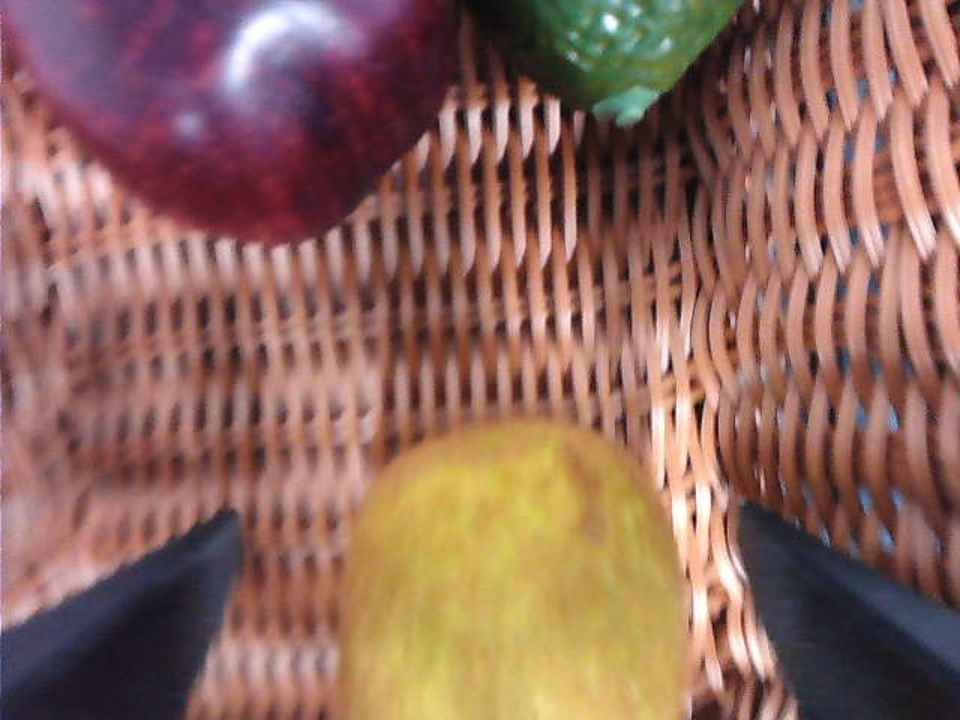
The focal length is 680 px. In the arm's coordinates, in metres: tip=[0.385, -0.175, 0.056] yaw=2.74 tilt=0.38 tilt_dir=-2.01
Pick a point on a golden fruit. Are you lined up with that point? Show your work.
Golden fruit: pixel (510, 576)
Where the gripper would land: (496, 524)
Error right in the image ≈ 0.001 m
Error up in the image ≈ -0.001 m
Image right, in the arm's axes = (cos(yaw), sin(yaw)) = (cos(2.74), sin(2.74)) = (-0.920, 0.391)
Image up, in the arm's axes = (-sin(yaw), cos(yaw)) = (-0.391, -0.920)
Move = error right × image right + error up × image up = 0.001 × (-0.920, 0.391) + (-0.001) × (-0.391, -0.920) = (-0.001, 0.001) m
Goal = tip + move = (0.385, -0.175) + (-0.001, 0.001) = (0.384, -0.174) m
Distance to move = √((-0.001)² + 0.001²) = 0.001 m
Lined up (within 0.02 m)? 0.001 < 0.02, so yes
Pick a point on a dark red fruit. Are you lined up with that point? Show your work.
Dark red fruit: pixel (227, 107)
Where the gripper would land: (496, 524)
Error right in the image ≈ -0.035 m
Error up in the image ≈ 0.061 m
Image right, in the arm's axes = (cos(yaw), sin(yaw)) = (cos(2.74), sin(2.74)) = (-0.920, 0.391)
Image up, in the arm's axes = (-sin(yaw), cos(yaw)) = (-0.391, -0.920)
Move = error right × image right + error up × image up = -0.035 × (-0.920, 0.391) + 0.061 × (-0.391, -0.920) = (0.008, -0.070) m
Goal = tip + move = (0.385, -0.175) + (0.008, -0.070) = (0.393, -0.245) m
Distance to move = √(0.008² + (-0.070)²) = 0.070 m
Lined up (within 0.02 m)? 0.070 ≥ 0.02, so no
